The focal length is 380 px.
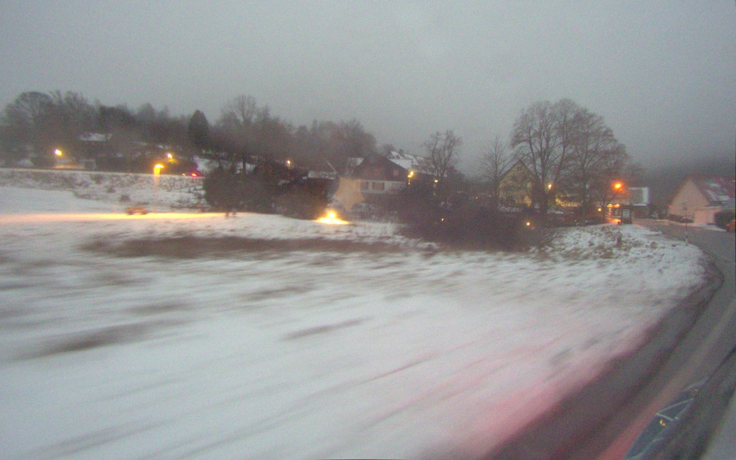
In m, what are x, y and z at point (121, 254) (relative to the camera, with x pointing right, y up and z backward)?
(-8.74, -1.01, -13.78)

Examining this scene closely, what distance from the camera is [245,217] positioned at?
43252mm

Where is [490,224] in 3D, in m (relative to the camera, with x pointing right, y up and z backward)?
(10.46, 0.06, -31.32)

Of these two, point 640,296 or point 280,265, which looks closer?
point 640,296

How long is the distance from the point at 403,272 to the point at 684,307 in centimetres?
569

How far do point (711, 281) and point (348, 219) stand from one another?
155ft

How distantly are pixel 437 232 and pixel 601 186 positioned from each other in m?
33.9

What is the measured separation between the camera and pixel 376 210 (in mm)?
60319

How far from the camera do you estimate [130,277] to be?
742 centimetres

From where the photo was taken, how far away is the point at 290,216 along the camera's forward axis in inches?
1974

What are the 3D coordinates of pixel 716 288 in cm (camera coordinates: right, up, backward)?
(874, -149, -942)

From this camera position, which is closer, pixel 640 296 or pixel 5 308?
pixel 5 308

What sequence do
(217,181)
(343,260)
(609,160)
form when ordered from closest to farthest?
1. (343,260)
2. (217,181)
3. (609,160)

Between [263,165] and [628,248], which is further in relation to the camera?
[263,165]

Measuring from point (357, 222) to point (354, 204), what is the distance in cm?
1564

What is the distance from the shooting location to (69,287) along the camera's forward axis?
6.23m

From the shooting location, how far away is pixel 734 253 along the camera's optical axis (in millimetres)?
17934

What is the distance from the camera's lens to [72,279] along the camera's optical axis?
7163mm

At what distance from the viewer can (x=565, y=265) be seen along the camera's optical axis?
39.6 ft

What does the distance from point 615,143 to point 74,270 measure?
248 feet

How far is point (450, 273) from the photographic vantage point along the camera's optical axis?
32.2 ft

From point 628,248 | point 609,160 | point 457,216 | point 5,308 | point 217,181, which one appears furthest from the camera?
point 609,160

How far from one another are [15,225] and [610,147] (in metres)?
74.7
